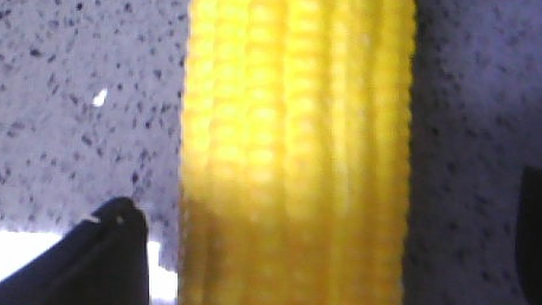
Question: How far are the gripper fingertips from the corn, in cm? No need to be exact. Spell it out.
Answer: three centimetres

